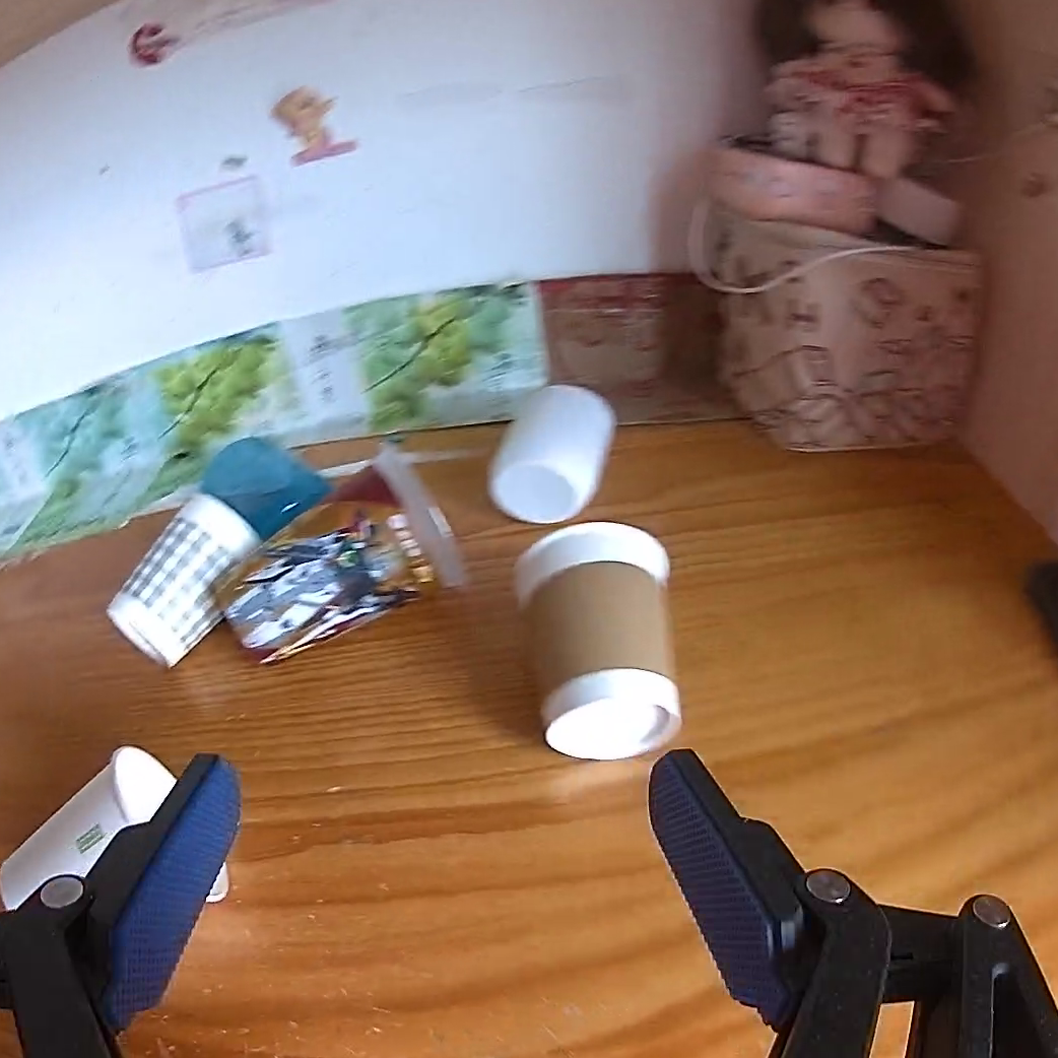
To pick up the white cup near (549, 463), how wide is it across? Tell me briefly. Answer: About 6.8 cm across.
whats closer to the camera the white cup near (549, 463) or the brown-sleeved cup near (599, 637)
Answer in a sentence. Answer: The closer one is the brown-sleeved cup.
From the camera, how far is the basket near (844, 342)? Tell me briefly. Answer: Around 34.5 cm.
